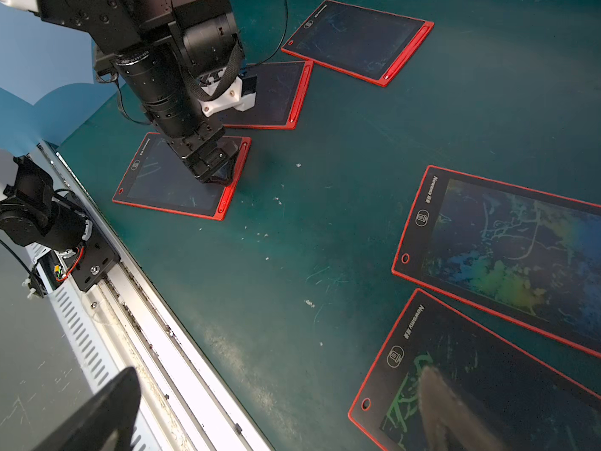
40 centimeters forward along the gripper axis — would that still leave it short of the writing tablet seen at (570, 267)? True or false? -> False
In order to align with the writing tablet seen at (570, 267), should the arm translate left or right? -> Going by the photo, right.
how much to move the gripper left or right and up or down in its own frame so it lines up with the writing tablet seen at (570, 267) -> It's 29.7 centimeters right and 7.7 centimeters down in the gripper's frame.
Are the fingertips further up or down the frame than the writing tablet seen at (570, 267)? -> The fingertips are further down in the frame.
